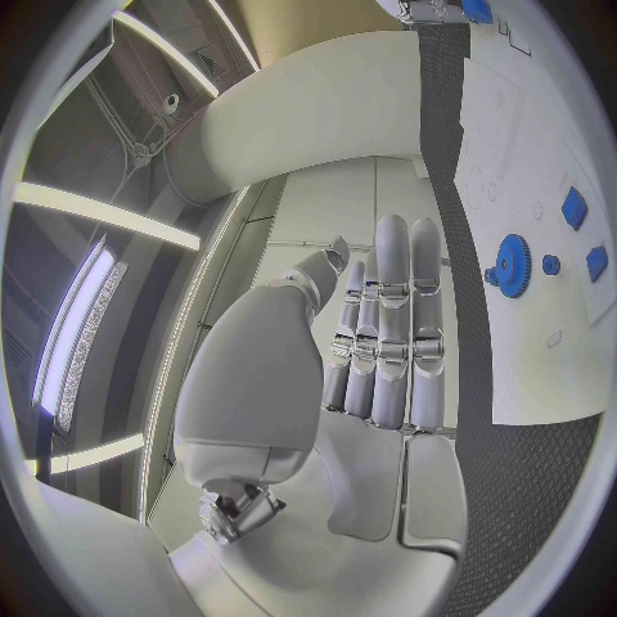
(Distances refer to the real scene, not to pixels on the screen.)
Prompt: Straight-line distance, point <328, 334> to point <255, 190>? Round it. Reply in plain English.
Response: Estimated: 2.3 m.

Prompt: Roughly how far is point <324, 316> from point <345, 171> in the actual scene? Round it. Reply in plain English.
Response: Estimated: 1.2 m.

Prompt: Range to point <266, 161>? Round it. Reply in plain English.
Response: Point <266, 161> sits about 1.4 m away.

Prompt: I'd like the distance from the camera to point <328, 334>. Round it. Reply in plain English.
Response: Around 1.0 m.

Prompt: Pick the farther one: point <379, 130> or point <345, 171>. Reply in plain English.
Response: Point <345, 171> sits farther back.

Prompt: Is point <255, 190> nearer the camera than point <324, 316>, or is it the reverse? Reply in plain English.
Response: Point <324, 316>, it seems.

